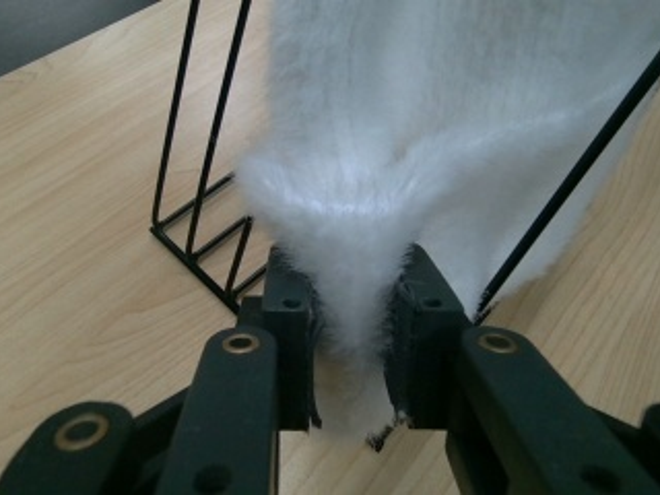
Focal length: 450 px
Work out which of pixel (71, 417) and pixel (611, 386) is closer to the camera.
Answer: Pixel (71, 417).
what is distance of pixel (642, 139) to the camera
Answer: 0.300 meters.
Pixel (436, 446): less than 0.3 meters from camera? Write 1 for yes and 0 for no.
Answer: 1
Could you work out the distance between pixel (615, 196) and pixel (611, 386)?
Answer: 0.119 meters.
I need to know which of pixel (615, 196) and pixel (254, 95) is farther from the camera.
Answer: Pixel (254, 95).
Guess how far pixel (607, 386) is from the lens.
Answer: 0.205 meters.
